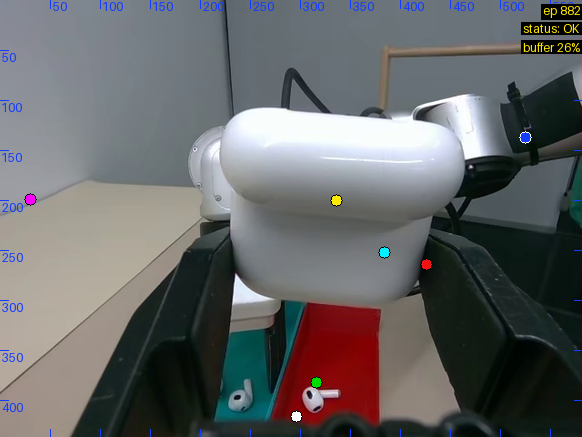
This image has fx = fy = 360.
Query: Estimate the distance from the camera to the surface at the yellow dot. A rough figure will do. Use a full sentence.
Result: The camera is 8 centimeters from the surface at the yellow dot.
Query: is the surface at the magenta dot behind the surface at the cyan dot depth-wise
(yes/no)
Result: yes
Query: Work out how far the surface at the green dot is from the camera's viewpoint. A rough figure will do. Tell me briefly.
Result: I'd say 28 centimeters.
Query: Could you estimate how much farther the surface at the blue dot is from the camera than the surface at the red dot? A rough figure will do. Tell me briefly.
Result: About 17 centimeters further away.
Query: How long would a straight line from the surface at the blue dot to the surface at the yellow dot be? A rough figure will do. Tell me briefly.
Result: They're about 26 centimeters apart.
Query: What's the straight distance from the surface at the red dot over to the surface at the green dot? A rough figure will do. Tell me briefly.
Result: approx 22 centimeters
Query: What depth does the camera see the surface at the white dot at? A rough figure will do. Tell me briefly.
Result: 26 centimeters or so.
